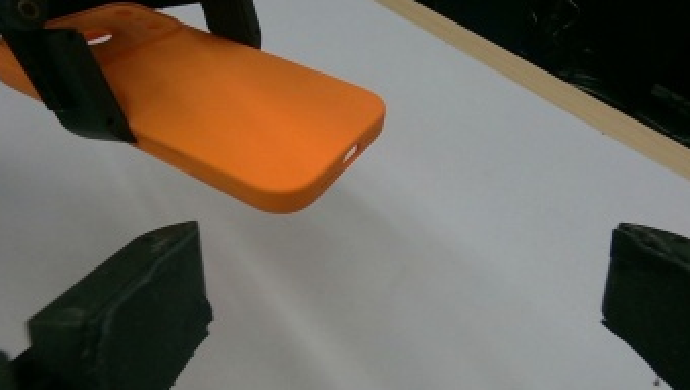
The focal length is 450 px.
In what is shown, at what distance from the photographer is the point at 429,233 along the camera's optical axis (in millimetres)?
291

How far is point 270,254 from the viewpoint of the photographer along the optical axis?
26.9 centimetres

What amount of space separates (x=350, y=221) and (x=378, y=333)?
0.082m

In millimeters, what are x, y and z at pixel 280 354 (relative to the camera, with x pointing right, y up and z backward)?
(-32, -81, -223)

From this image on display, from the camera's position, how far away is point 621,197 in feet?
1.102

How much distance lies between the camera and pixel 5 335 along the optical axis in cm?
22.0

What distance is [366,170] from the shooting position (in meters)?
0.332

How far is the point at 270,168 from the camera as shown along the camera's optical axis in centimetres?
14.4

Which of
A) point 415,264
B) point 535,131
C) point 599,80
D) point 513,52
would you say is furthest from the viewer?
point 599,80

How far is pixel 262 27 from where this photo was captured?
484 mm

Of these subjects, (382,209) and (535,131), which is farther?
(535,131)

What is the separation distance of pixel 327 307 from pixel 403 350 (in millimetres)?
47

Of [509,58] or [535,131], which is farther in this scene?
[509,58]

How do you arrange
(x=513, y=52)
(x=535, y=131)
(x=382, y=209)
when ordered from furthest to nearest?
(x=513, y=52)
(x=535, y=131)
(x=382, y=209)

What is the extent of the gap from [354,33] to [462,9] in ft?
3.974

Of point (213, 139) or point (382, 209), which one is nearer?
point (213, 139)

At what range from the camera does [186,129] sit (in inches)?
6.09

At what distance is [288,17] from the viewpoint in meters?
0.509

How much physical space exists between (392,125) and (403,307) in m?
0.178

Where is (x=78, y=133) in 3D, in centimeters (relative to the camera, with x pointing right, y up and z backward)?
(-9.1, 2.1, -15.7)

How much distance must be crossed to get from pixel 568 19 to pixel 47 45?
2.051m

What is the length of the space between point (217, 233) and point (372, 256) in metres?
0.097

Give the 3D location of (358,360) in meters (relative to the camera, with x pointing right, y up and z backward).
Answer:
(0.007, -0.085, -0.225)
